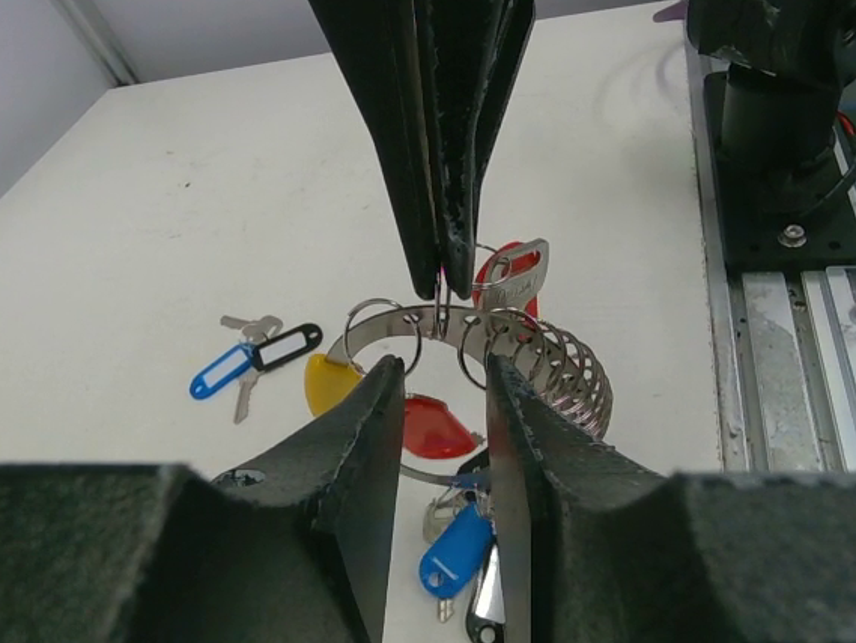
If you cut the photo in half but wanted to keep the black-tagged key @ x=298, y=342, which half would you keep, right or left?
(A) right
(B) left
B
With 12 o'clock as straight ahead, which is closer to the direction of the black-tagged key @ x=298, y=342 for a viewer in front of the camera looking back at it: 3 o'clock or 9 o'clock?
(A) 3 o'clock
(B) 9 o'clock
A
